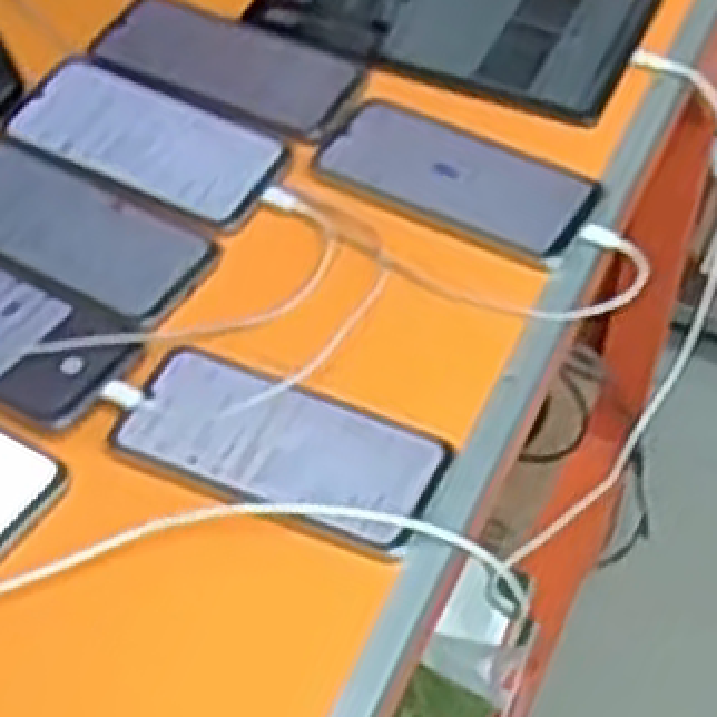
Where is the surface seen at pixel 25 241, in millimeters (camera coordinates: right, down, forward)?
(-186, -64, 913)

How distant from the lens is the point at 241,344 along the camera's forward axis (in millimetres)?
876

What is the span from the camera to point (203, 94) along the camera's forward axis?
1023mm

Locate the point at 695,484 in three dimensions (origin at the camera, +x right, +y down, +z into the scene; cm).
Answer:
(42.7, 15.8, 196.8)

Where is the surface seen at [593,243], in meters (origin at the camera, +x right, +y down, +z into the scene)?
(0.138, -0.067, 0.924)

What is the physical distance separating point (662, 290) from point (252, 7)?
56.3 centimetres

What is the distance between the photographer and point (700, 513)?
6.493 feet

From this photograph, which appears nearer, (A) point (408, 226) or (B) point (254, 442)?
(B) point (254, 442)

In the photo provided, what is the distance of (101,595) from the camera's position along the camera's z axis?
78.3 cm

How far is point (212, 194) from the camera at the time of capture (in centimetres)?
94.4

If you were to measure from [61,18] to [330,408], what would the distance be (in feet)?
1.166

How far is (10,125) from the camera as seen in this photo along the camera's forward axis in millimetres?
981

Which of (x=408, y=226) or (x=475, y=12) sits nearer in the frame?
(x=408, y=226)

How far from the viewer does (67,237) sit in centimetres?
91.8

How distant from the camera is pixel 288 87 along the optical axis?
40.18 inches

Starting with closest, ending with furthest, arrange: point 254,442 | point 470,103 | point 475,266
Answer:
point 254,442 → point 475,266 → point 470,103

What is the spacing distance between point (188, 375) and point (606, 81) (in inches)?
14.30

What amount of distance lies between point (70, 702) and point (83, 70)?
1.392 ft

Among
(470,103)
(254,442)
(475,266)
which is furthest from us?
(470,103)

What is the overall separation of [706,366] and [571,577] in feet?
1.660

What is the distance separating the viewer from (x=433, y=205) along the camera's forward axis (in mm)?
949

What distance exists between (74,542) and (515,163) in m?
0.361
